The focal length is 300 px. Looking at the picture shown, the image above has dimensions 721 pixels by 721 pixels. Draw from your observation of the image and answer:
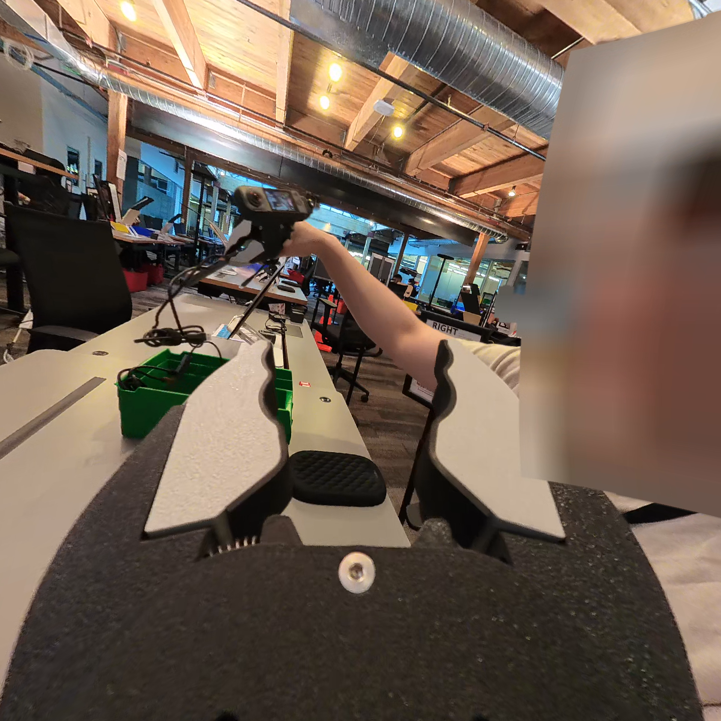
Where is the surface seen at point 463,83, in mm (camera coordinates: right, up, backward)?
(776, 2084, -2276)

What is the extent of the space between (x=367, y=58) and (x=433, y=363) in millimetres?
2824

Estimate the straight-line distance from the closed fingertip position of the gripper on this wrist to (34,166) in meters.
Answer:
3.23

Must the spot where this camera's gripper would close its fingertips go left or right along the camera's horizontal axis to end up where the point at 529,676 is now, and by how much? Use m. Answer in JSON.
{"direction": "right", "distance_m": 0.023}

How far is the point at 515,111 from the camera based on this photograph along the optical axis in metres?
2.45

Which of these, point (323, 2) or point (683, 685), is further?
point (323, 2)

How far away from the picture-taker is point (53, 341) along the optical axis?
3.489ft

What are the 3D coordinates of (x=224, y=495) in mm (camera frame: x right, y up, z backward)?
(-29, -29, -64)

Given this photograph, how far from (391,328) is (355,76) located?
16.301 feet

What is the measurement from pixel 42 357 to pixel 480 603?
3.230ft

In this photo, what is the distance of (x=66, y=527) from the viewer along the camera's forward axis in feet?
1.16

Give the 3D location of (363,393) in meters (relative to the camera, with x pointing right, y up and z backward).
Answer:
(0.031, -0.320, -2.944)

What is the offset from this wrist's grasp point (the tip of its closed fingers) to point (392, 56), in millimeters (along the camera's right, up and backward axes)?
(342, 3218, -3071)

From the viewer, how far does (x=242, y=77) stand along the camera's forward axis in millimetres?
4787

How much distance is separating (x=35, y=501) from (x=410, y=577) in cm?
54.0

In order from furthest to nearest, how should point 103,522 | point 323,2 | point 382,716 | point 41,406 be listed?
point 323,2 → point 41,406 → point 103,522 → point 382,716

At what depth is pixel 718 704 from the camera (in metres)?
0.21

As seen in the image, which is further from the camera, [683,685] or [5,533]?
[5,533]

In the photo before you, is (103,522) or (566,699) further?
(103,522)

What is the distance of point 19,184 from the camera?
2348mm

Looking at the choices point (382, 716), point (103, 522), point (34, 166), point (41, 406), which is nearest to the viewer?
point (382, 716)

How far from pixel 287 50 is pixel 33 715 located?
4.70 m

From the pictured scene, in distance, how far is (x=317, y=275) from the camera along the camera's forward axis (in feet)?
10.14

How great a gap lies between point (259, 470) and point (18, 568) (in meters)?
0.44

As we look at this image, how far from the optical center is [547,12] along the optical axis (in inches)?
95.50

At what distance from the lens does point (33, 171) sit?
2.08 meters

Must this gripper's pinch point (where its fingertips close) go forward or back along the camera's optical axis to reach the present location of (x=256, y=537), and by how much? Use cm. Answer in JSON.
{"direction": "back", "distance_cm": 7.4}
